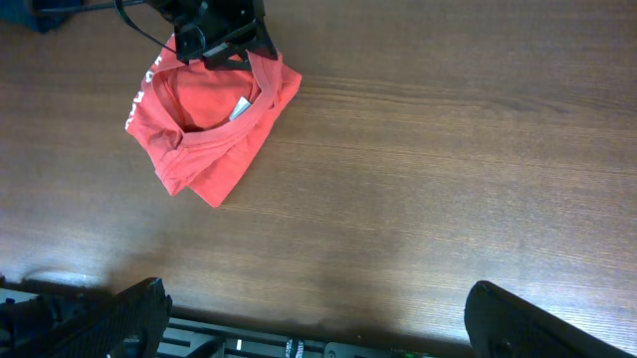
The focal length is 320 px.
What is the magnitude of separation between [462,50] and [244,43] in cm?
30.7

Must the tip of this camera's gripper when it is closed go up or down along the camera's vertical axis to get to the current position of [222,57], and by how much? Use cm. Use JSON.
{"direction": "up", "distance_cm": 16.4}

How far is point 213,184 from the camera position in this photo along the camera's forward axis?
0.439m

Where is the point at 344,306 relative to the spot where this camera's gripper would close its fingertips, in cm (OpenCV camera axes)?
(3.8, 13.2, 32.5)

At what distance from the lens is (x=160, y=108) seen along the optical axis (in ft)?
1.394

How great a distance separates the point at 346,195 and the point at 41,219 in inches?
19.01

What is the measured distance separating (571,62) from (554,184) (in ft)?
0.554

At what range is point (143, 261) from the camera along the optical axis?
0.470m

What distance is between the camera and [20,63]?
560 mm

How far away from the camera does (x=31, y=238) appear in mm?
503

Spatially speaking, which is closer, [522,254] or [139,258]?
[522,254]

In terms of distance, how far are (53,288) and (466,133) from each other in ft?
2.110

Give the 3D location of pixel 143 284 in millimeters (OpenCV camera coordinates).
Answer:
(-46, 29, 86)

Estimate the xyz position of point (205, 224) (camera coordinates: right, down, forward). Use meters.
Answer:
(-0.159, 0.066, 0.465)

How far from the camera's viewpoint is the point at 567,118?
16.38 inches

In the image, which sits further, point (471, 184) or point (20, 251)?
point (20, 251)

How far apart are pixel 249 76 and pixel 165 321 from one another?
38.9 cm

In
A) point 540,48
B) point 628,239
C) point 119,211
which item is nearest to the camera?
point 628,239

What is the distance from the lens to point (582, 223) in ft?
1.294

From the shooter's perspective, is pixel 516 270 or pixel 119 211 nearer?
pixel 516 270

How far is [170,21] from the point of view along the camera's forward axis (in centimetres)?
29.7

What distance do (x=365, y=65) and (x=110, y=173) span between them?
424 mm

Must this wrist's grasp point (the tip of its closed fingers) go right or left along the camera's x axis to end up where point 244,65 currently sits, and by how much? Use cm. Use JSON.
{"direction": "left", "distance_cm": 8.7}

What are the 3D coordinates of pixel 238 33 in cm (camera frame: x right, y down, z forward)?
(-7.6, -14.4, 31.9)

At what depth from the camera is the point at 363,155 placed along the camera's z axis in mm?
447

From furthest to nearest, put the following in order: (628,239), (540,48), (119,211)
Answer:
(119,211), (540,48), (628,239)

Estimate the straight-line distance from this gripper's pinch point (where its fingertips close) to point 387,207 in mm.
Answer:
350
